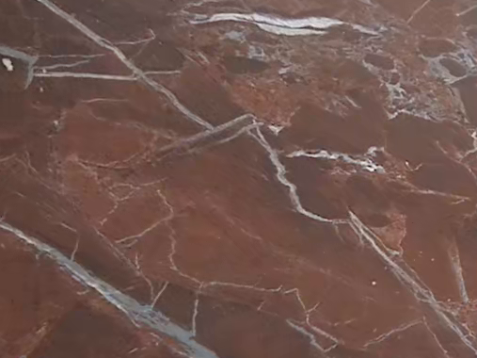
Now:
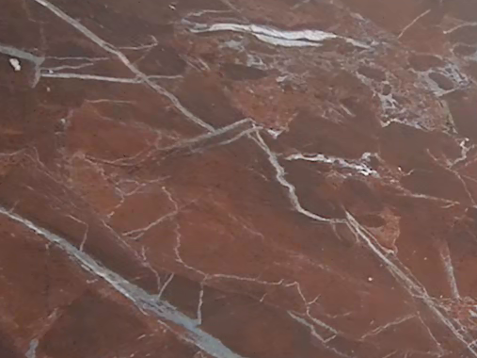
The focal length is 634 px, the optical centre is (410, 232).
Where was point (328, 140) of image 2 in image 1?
[332, 135]
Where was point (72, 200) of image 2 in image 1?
[64, 206]
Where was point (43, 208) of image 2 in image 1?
[34, 216]
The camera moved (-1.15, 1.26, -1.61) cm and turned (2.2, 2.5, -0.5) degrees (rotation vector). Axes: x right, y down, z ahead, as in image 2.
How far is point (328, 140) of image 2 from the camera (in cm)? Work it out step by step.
Match in image 1: (332, 135)
Lens distortion: small, but non-square pixels can throw off triangulation
Depth ≈ 38.4 cm
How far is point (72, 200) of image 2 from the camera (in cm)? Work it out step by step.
Match in image 1: (64, 206)
Lens distortion: small
Corrected for the turn = (64, 206) rotated by (-2.2, -2.5, 0.5) degrees = (28, 227)
Disparity in x = 28 - 72 = -44 px
Pixels from centre = 28 - 410 = -382 px
Depth = (focal length * move right - pixels from centre * move ahead) / disparity = (634 * (-1.15) - (-382) * (-1.61)) / (-44) = (-729.1 - 615.02) / (-44) = -1344.12 / (-44) = 30.5 cm
